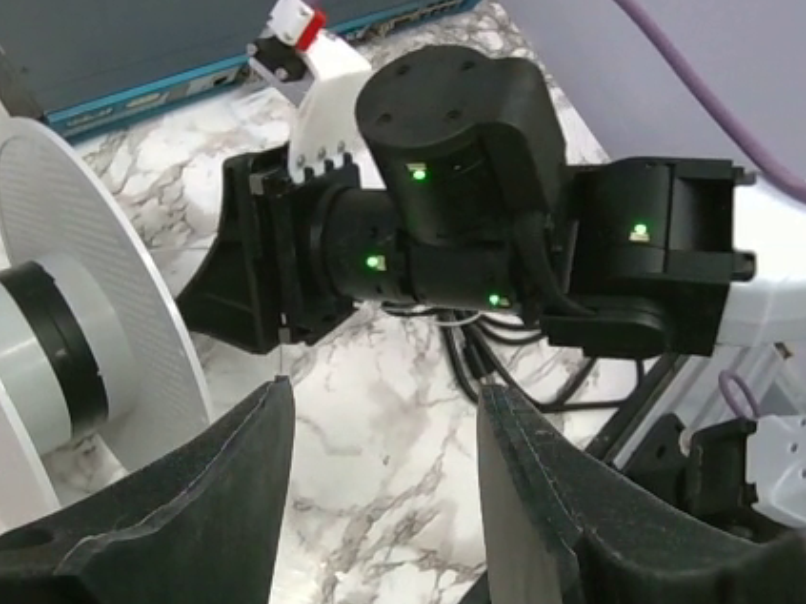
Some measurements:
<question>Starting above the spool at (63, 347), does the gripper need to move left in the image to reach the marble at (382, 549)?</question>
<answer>No.</answer>
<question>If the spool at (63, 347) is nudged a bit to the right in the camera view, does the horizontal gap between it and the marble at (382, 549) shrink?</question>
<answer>Yes.</answer>
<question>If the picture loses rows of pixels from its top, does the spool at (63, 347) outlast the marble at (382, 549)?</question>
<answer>No.</answer>
